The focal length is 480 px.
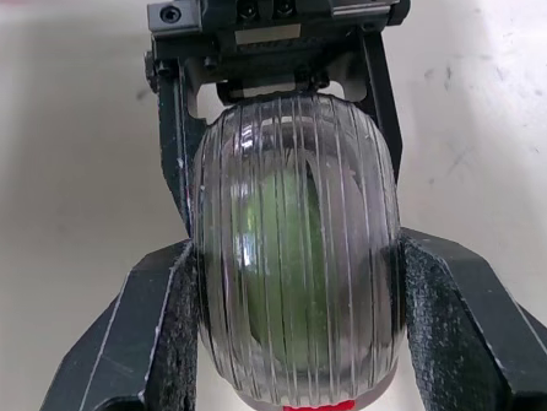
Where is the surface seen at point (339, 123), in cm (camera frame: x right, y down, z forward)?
(1.2, -1.6, 9.3)

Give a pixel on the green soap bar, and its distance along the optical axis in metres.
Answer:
[280, 252], 0.085 metres

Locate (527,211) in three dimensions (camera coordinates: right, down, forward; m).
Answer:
(0.107, 0.003, 0.207)

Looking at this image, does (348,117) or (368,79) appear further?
(368,79)

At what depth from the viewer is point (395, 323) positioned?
9.0 centimetres

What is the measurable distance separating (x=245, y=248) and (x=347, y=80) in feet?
0.28

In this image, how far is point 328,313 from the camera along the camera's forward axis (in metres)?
0.08

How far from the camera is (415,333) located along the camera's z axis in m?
0.09

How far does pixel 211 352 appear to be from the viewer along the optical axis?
94 mm

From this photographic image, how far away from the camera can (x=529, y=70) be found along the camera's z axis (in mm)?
235

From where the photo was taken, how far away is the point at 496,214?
20.5 centimetres

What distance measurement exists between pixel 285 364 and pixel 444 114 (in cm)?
17.1

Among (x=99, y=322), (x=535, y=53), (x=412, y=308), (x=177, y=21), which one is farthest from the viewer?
(x=535, y=53)

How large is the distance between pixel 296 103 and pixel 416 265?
0.04m

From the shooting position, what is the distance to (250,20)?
121mm

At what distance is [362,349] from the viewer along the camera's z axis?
3.42 inches

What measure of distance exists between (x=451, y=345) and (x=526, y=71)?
0.21 m

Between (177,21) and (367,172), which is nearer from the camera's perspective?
(367,172)
